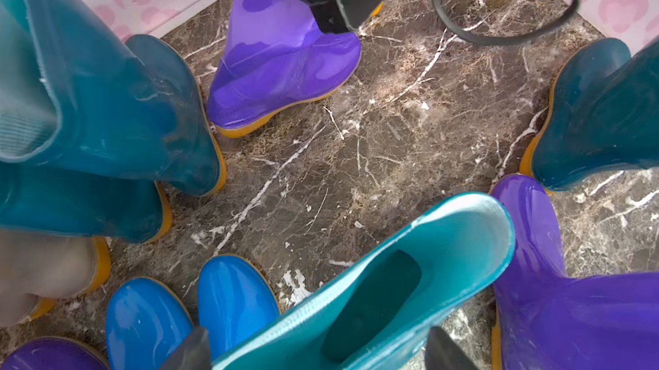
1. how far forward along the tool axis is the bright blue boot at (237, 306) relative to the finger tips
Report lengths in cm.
approximately 18.5 cm
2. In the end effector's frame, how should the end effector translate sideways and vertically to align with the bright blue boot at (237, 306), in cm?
8.5 cm left, 20.5 cm down
